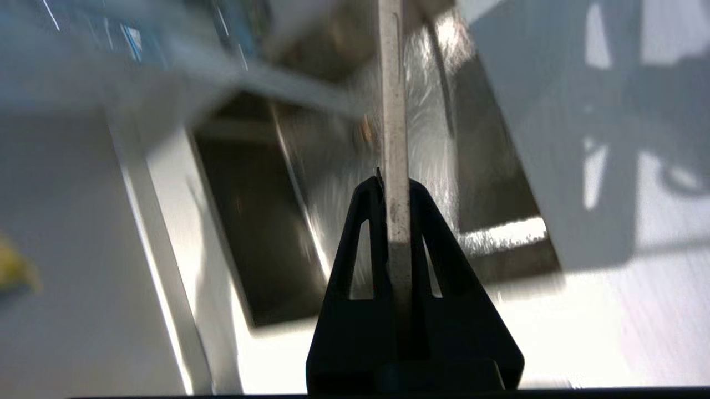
Input: Is the camera closer to the spot at pixel (x=285, y=115) than to the spot at pixel (x=540, y=157)?
Output: nope
Input: How do the spot at pixel (x=240, y=206) and the spot at pixel (x=290, y=39) compare, which is closer to the camera? Reply in plain English.
Output: The spot at pixel (x=290, y=39), it seems.
Input: Check whether the distance from the camera to the spot at pixel (x=619, y=253) is below 73cm.
Output: yep
Input: Tell me the distance between the camera and the spot at pixel (x=195, y=110). Reply in plain English.
Output: Roughly 64.3cm.
